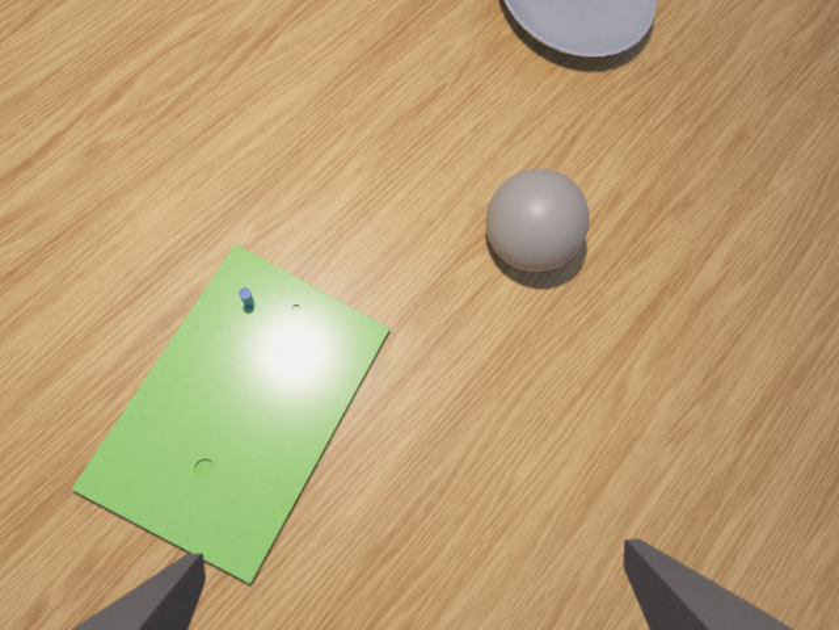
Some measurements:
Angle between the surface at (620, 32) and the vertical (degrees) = 53
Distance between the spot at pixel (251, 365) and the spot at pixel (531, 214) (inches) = 8
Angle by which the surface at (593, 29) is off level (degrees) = 2
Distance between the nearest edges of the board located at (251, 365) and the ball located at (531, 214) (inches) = 4
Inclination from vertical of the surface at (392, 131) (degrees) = 90
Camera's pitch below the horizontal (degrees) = 73
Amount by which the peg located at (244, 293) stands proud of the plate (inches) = 1
